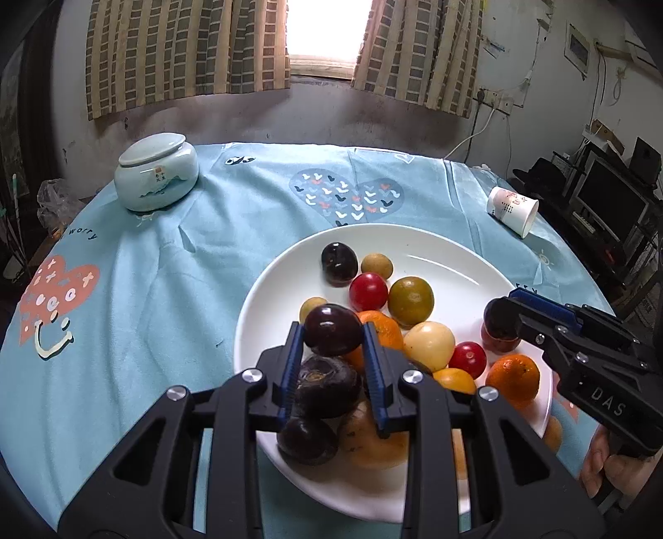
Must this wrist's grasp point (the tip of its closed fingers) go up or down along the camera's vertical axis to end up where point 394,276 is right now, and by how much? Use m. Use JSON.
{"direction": "up", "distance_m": 0.021}

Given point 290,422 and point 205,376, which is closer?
point 290,422

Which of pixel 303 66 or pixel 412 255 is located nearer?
pixel 412 255

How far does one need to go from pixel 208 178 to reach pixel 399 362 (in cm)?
37.2

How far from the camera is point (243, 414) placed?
0.192ft

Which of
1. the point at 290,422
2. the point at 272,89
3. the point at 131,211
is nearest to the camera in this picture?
the point at 290,422

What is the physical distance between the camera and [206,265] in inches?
8.86

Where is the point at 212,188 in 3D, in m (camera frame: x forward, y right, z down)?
(0.326, -0.170, -0.107)

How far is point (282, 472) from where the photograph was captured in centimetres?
9.2

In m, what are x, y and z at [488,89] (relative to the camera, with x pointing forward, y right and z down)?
(0.739, 0.669, -0.738)

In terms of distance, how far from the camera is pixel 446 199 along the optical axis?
15.50 inches

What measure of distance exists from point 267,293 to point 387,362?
0.115 m

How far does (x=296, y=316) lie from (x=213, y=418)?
0.426 ft

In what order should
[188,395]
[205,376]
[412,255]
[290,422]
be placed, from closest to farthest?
1. [188,395]
2. [290,422]
3. [205,376]
4. [412,255]

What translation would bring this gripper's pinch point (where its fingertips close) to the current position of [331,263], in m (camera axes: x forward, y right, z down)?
(0.080, 0.000, -0.034)

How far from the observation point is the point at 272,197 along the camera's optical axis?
1.051ft

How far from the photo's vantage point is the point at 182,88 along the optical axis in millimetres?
574

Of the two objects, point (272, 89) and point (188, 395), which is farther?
point (272, 89)

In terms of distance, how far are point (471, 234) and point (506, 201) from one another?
4.62 inches

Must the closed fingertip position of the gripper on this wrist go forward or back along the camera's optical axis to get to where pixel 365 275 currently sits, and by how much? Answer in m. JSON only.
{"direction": "forward", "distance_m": 0.065}

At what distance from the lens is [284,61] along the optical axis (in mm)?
642

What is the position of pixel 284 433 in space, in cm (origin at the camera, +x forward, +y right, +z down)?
(10.1, -2.2, 8.2)

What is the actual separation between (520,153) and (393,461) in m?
1.399

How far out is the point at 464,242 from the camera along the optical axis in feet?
0.992

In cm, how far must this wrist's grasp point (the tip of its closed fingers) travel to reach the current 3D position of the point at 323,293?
8.5

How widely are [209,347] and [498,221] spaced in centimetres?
45.1

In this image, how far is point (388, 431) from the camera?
66 mm
